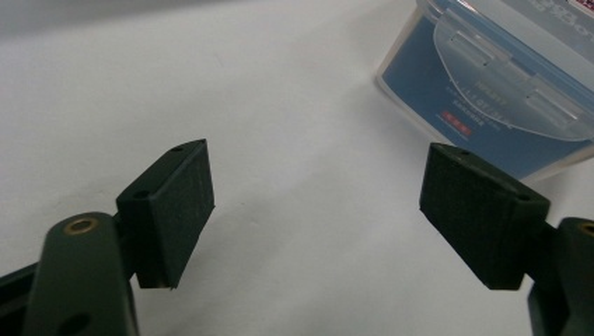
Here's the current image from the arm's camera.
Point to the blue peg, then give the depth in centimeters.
I don't see the blue peg anywhere in the frame.
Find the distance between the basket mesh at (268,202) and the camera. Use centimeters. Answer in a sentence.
I can't find the basket mesh in this picture.
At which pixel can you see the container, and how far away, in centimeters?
(505,84), 14.3 cm
